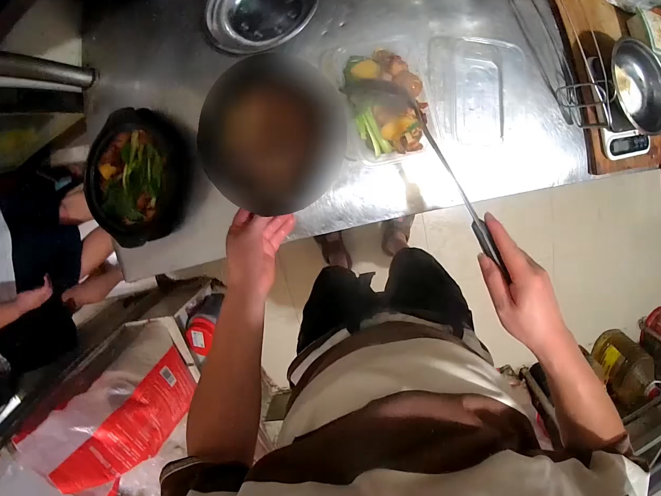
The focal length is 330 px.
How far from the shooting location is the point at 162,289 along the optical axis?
52.75 inches

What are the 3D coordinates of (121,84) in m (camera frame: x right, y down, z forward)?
(-0.375, -0.286, 0.434)

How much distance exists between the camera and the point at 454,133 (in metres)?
0.42

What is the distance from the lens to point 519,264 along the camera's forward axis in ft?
0.92

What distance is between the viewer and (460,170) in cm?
43.6

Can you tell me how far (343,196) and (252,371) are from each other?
26.5 centimetres

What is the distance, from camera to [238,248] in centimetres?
40.9

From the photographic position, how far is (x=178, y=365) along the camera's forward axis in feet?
2.97

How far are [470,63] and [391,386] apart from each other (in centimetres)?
43.4

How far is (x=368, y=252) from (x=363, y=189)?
87.6 cm

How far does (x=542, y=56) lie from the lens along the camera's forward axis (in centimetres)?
36.7

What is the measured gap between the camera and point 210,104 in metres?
0.41

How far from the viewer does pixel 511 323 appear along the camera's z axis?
0.29 metres

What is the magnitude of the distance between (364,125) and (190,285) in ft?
3.74

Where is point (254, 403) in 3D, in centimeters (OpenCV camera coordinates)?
(-9.9, 19.4, 37.1)

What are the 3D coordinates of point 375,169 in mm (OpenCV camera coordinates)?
(61, -109, 438)
